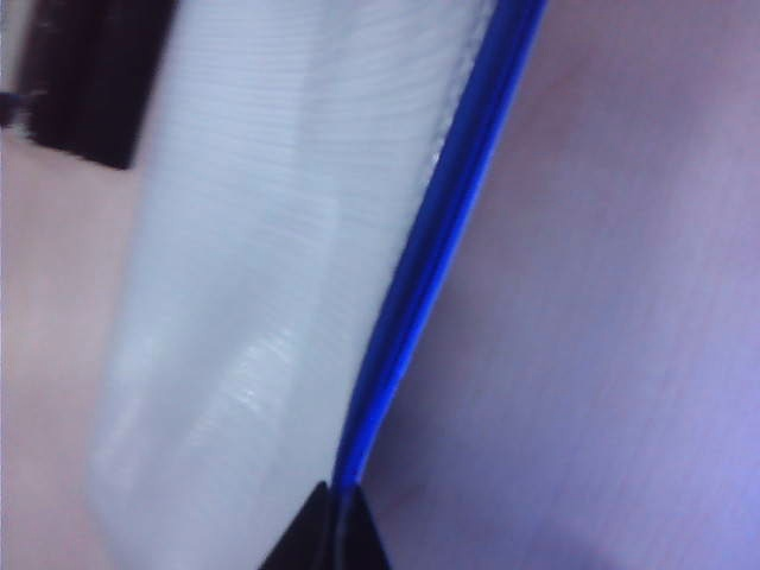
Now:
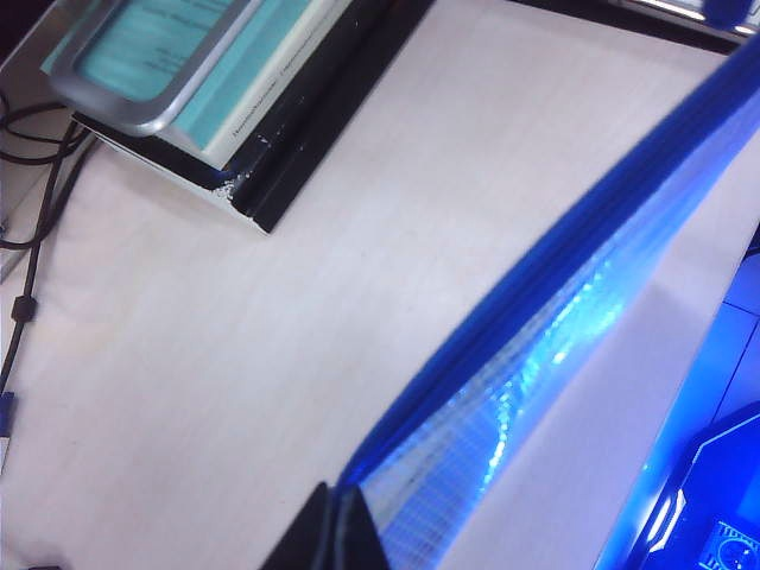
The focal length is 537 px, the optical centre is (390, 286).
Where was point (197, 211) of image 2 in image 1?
[59, 158]
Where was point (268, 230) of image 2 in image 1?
[122, 168]
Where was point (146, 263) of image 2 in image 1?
[27, 242]
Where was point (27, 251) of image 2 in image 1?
out of view
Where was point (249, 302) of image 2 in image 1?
[118, 282]
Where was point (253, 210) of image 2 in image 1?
[73, 146]
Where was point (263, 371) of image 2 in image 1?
[139, 386]
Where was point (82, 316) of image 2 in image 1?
out of view
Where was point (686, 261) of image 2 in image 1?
out of view
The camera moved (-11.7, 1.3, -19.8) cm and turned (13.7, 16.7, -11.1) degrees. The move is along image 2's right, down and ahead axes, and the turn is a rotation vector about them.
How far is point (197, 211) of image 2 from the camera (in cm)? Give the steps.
Match in image 1: (59, 158)
Lens distortion: small
Corrected for the turn = (59, 158) rotated by (-13.7, -16.7, 11.1) degrees = (-158, 183)
Disparity in x = -158 - 197 = -355 px
Pixels from centre = -158 - 390 = -548 px
Depth = (focal length * move right - pixels from centre * move ahead) / disparity = (537 * (-11.7) - (-548) * (-19.8)) / (-355) = (-6282.9 - 10850.4) / (-355) = -17133.3 / (-355) = 48.3 cm
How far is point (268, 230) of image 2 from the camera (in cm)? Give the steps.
Match in image 1: (122, 168)
Lens distortion: small
Corrected for the turn = (122, 168) rotated by (-13.7, -16.7, 11.1) degrees = (-74, 213)
Disparity in x = -74 - 268 = -342 px
Pixels from centre = -74 - 390 = -464 px
Depth = (focal length * move right - pixels from centre * move ahead) / disparity = (537 * (-11.7) - (-464) * (-19.8)) / (-342) = (-6282.9 - 9187.2) / (-342) = -15470.1 / (-342) = 45.2 cm
